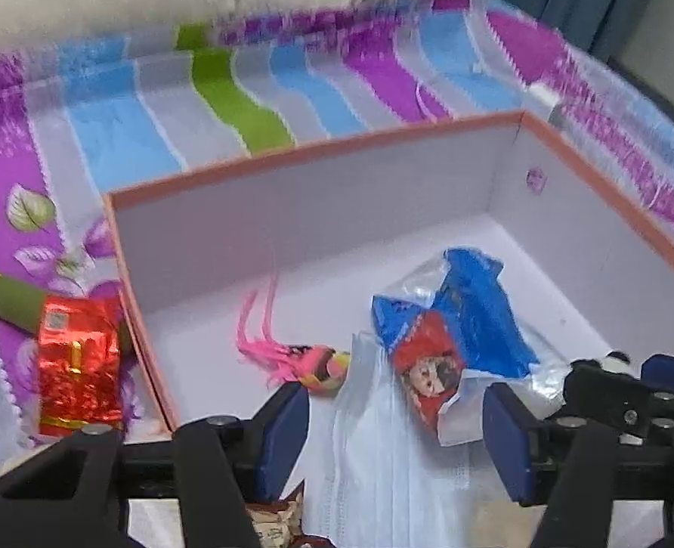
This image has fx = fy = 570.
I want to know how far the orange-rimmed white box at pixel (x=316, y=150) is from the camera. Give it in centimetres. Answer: The orange-rimmed white box at pixel (x=316, y=150) sits about 36.6 centimetres away.
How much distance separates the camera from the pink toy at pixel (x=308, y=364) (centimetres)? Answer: Depth: 36.5 centimetres.
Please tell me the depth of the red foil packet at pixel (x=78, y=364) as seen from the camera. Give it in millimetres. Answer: 334 millimetres, roughly.
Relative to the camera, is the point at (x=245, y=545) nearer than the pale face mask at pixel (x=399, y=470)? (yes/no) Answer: Yes.
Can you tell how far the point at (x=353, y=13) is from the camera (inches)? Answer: Depth: 27.1 inches.
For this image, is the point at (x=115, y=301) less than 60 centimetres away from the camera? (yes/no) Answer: Yes.
